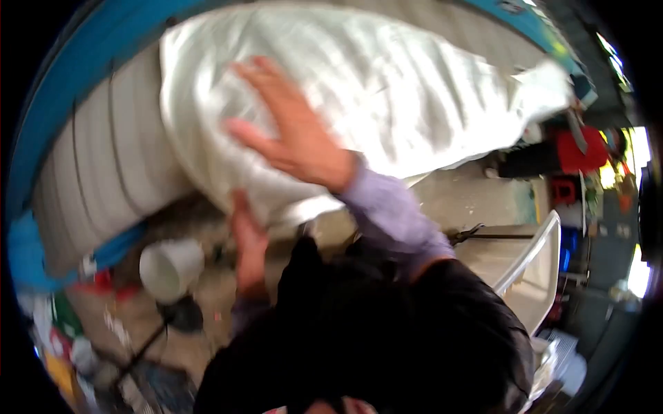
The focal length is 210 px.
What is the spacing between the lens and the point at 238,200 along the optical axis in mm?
293

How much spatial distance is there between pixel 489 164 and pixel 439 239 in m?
1.760

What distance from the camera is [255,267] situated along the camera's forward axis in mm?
333

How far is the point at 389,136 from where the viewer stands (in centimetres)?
35.0

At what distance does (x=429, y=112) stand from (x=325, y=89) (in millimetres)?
201

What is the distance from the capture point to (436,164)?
15.65 inches

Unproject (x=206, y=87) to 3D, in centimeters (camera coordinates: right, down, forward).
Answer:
(-18.0, -17.8, 22.3)

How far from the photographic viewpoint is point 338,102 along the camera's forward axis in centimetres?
29.0

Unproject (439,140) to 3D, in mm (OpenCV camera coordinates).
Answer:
(211, -146, 367)

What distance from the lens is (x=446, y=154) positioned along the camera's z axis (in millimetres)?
390

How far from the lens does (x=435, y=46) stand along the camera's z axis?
11.45 inches

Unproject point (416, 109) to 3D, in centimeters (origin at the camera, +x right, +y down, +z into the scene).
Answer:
(15.1, -18.8, 32.8)

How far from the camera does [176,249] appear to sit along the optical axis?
2.400 ft

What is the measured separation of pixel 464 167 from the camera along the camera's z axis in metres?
1.431
